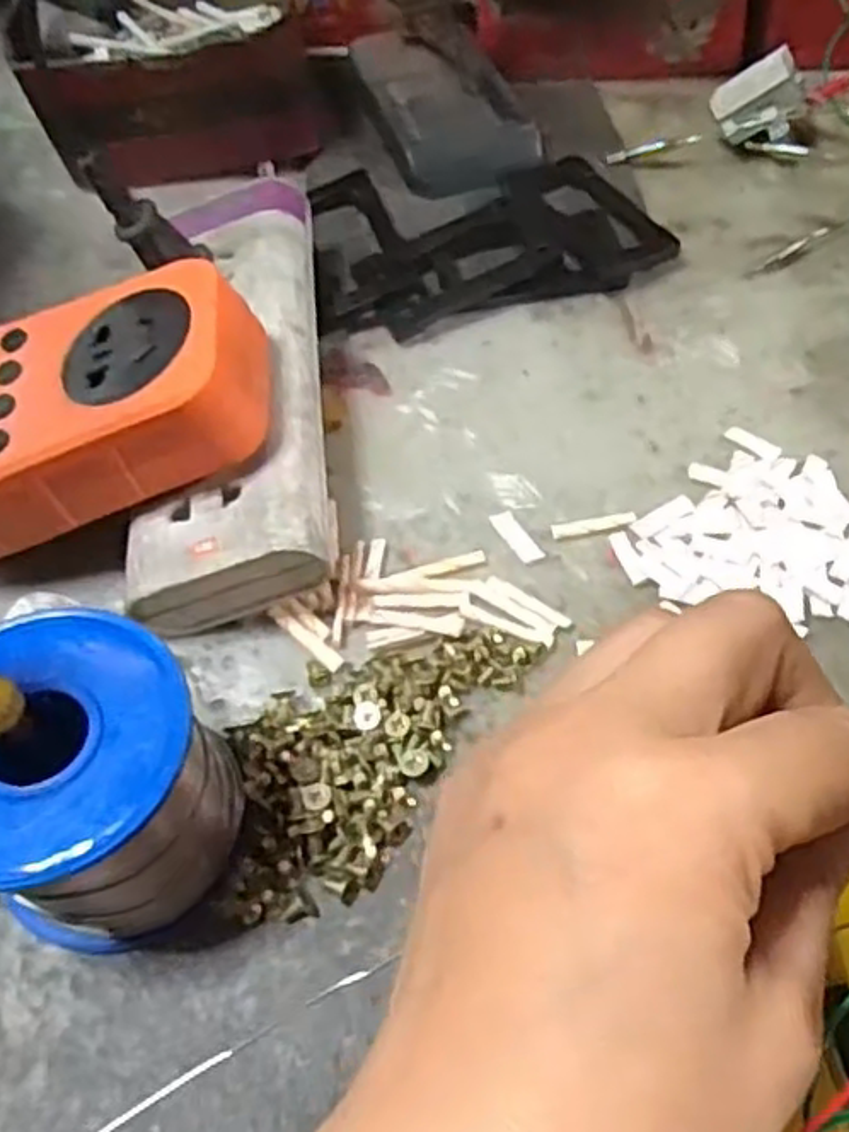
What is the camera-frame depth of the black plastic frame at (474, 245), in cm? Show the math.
Edge pixels: (315, 261), (679, 240)
Physical size across the view ≈ 15.0 cm
Apparent size = √((679 − 315)² + (261 − 240)²) = 365 px
Focal length ≈ 980 px
Distance = focal length × physical size / apparent size = 980 × 15.0 / 365 = 40.3 cm
